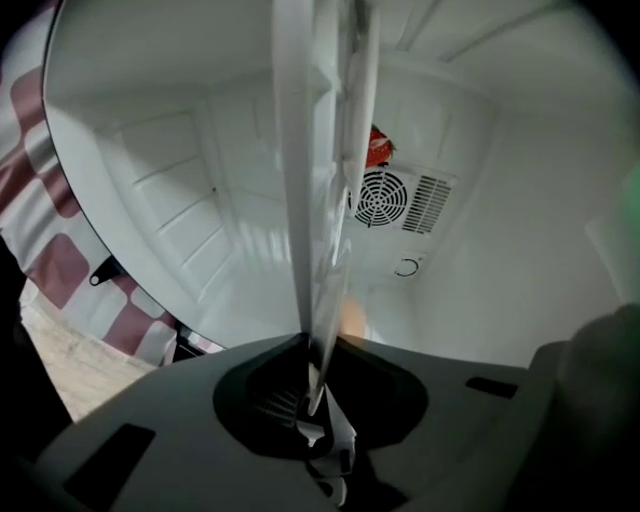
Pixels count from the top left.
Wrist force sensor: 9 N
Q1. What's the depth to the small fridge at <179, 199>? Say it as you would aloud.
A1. sixteen centimetres

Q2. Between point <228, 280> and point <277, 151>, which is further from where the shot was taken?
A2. point <228, 280>

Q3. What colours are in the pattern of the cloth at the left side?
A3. The cloth is white and a dull pinkish red.

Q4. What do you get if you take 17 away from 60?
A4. 43

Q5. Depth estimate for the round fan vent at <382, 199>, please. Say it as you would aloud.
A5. twenty centimetres

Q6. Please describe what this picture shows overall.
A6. A wrist or gripper camera looks into a pale, mostly empty compartment that looks like the inside of a small fridge. A white upright panel runs down the middle, with vents on the back wall to its right. Patterned cloth and a light wood-like surface show at the left.

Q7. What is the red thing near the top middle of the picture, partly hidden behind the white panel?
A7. It looks like a strawberry

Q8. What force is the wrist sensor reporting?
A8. The wrist sensor is reporting 9 N.

